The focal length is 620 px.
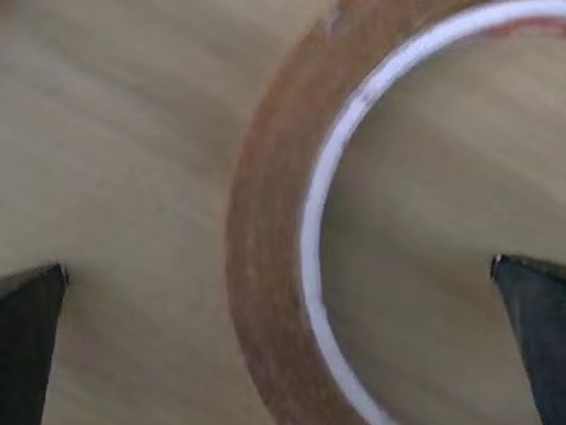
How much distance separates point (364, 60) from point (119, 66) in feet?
0.138

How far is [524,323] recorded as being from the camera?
0.098m

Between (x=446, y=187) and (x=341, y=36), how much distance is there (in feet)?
0.104

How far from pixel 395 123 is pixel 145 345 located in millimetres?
58

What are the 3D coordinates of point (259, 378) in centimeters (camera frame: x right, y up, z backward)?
(-0.4, -2.9, -10.6)

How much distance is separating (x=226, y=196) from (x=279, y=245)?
0.012 m

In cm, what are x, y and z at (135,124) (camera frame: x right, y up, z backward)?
(-2.6, 1.5, -10.6)

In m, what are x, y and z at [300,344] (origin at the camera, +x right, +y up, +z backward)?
(0.003, -0.023, -0.106)

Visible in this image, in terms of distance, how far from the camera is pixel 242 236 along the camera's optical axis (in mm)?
107

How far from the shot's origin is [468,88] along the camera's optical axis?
11.0cm

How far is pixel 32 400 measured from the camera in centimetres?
8.2

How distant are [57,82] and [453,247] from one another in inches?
2.93

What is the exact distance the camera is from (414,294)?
109mm

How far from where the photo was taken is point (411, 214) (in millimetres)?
109

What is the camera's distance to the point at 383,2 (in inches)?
4.28

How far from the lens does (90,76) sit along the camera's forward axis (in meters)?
0.105

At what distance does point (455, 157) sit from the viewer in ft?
0.363

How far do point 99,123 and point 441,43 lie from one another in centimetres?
5.9
